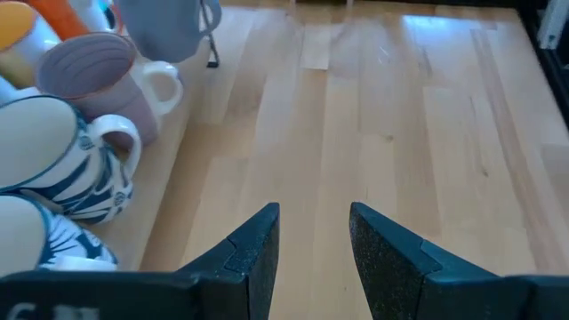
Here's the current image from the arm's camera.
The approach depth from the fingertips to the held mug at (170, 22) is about 24 cm.
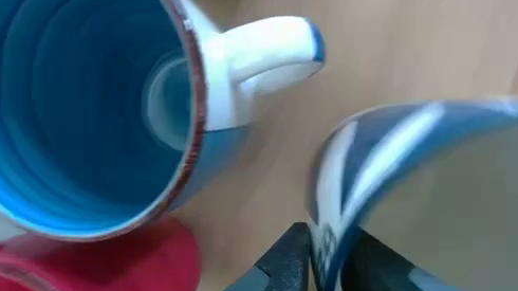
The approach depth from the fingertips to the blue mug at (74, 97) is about 4 cm.
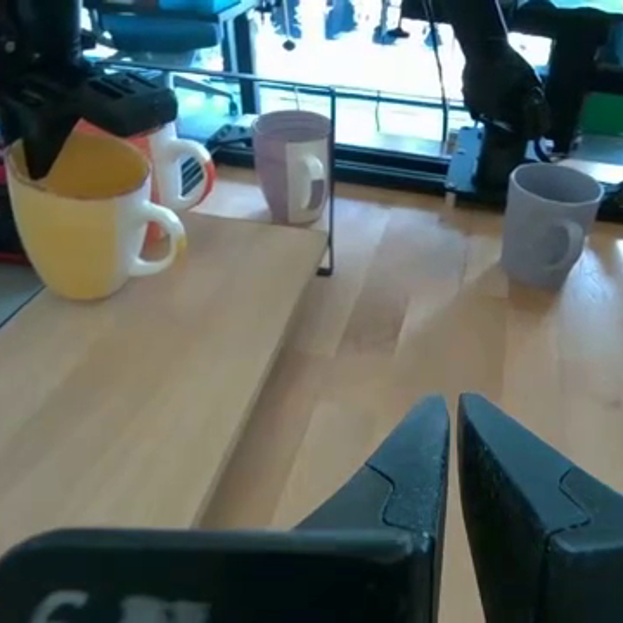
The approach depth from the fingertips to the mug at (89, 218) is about 27 cm.
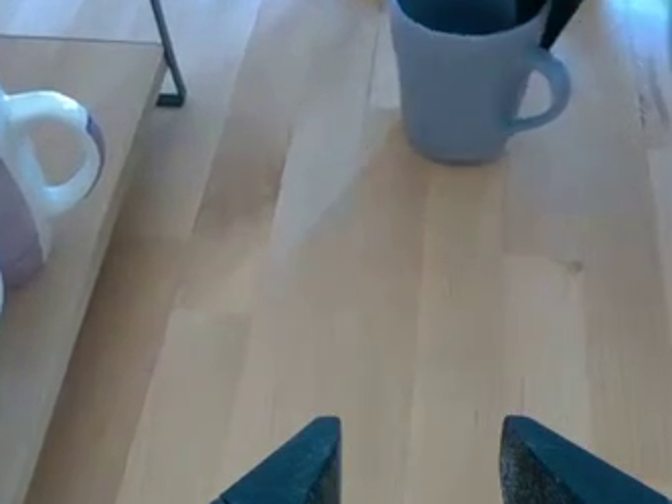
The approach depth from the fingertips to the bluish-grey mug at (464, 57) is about 29 cm.
